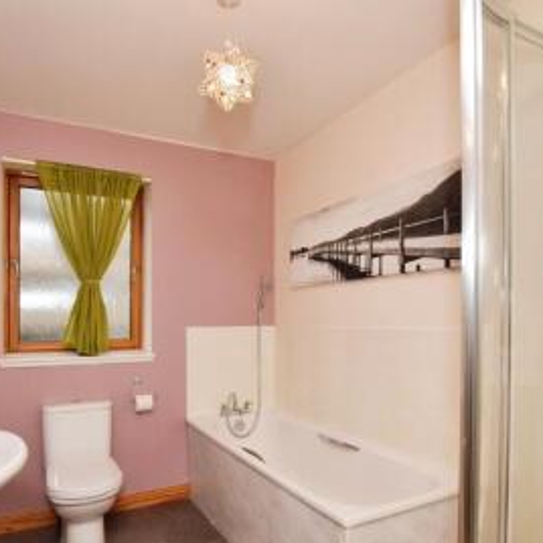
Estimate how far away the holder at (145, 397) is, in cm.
266.2
